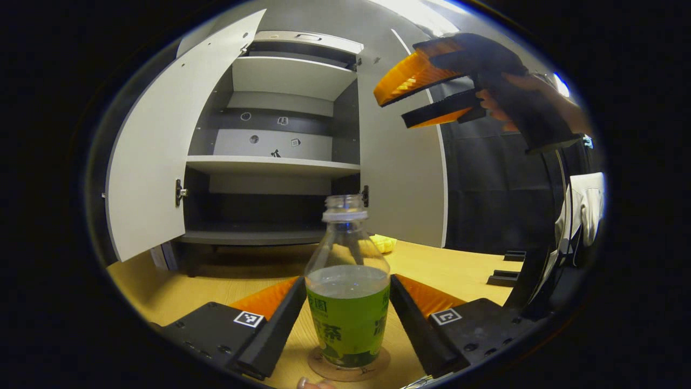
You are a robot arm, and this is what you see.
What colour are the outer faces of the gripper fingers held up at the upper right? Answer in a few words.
Orange
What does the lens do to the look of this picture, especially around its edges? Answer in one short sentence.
It gives a curved fisheye view with black, rounded borders.
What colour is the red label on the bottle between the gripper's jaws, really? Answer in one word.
Green
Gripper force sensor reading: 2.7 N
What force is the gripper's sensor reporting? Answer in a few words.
2.7 N
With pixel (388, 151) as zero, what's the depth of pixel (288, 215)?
roughly 25 centimetres
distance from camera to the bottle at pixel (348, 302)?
roughly 9 centimetres
